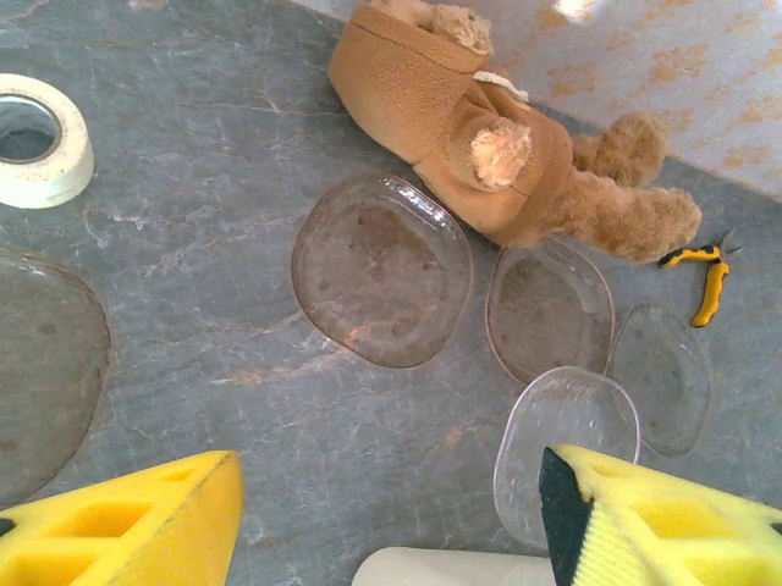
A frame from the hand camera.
Q: If the arm slides the brown plush toy to the left in the image, does that move it toward or away from the white tape roll? Answer in JSON.
A: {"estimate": "toward"}
Q: A hand sweeping in sideways from the left side of the frame would come level with which one first, the brown plush toy or the white tape roll? Answer in JSON.
A: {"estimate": "the white tape roll"}
